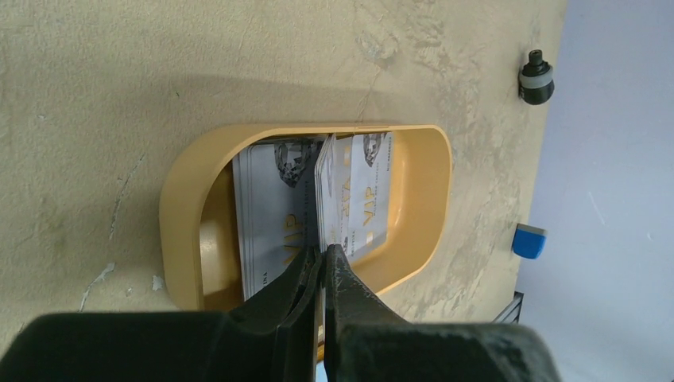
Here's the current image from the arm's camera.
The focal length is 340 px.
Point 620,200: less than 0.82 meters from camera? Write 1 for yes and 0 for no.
1
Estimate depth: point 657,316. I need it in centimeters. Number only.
52.1
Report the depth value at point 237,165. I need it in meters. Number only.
0.146
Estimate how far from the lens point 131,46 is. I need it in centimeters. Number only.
12.8
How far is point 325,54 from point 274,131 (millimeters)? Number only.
90
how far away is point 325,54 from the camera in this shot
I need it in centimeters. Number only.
19.7
